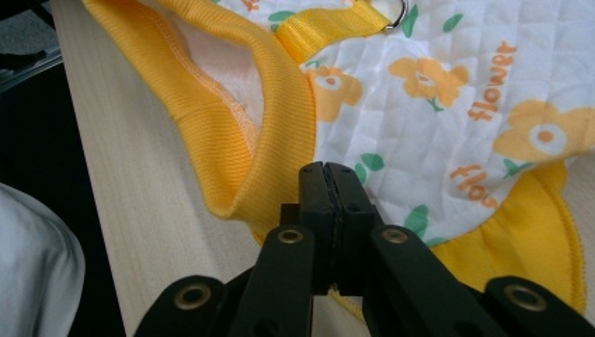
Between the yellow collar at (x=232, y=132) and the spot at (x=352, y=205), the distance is 4.5 centimetres.
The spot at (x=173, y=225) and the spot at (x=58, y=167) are 20.8 centimetres apart.
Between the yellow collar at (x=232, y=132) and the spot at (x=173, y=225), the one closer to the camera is the yellow collar at (x=232, y=132).
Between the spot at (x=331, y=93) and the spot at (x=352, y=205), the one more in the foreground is the spot at (x=352, y=205).
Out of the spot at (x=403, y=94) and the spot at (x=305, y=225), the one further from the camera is the spot at (x=403, y=94).
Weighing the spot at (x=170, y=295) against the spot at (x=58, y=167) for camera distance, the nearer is the spot at (x=170, y=295).
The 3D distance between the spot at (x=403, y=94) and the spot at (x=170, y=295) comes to 8.5 centimetres.
